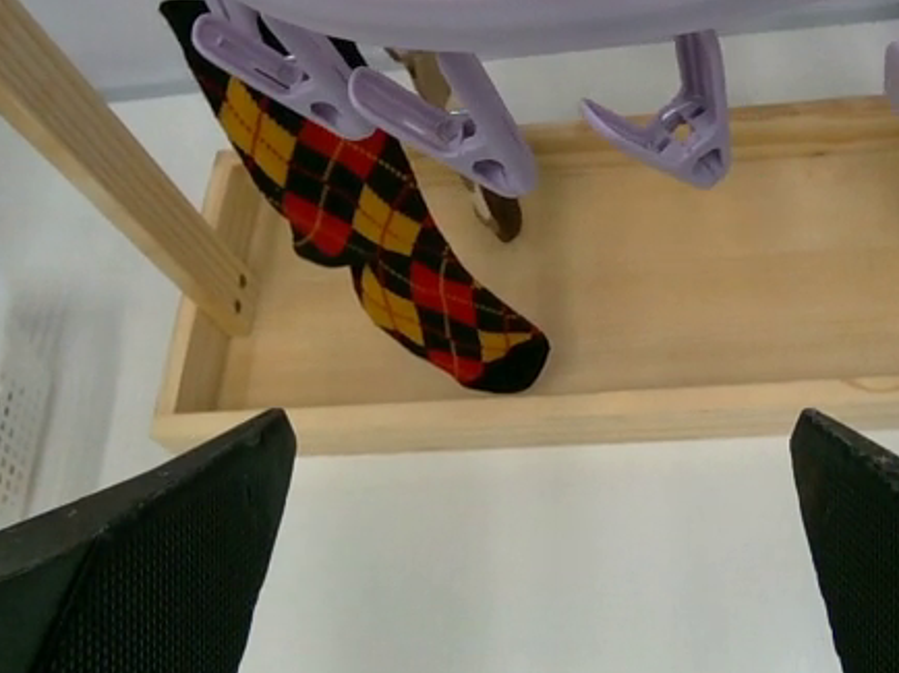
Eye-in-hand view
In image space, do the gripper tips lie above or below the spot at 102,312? Below
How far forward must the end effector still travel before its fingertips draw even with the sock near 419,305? ~8.2 in
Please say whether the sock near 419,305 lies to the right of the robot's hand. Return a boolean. False
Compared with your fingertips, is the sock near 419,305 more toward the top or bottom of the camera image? Top
